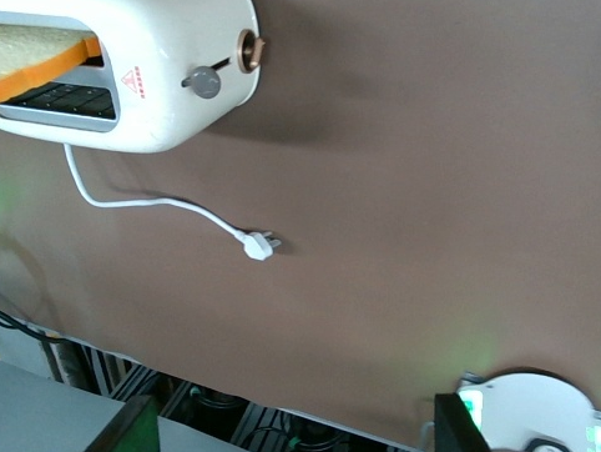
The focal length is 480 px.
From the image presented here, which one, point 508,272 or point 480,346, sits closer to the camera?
point 508,272

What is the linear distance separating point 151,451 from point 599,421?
0.629m

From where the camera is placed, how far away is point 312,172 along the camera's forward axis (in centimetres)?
54.6

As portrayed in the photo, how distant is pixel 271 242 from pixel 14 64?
335 mm

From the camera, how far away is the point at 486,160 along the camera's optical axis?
46.8 centimetres

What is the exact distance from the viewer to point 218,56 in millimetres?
410

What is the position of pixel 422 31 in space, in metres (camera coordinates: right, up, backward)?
(0.111, 0.176, -0.429)

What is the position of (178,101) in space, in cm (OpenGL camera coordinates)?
(-9.3, 9.6, -37.6)

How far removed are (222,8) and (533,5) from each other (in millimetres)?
262

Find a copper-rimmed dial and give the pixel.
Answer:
(252, 49)

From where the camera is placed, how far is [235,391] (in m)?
0.825

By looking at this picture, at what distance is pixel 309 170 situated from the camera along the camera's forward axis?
547mm

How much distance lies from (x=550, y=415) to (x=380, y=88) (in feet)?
1.388

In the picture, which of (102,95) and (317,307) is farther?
(317,307)

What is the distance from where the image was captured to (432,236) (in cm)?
53.5

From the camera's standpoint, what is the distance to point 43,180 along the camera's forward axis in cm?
71.2

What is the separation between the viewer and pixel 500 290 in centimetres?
53.9

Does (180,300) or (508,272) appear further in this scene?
(180,300)
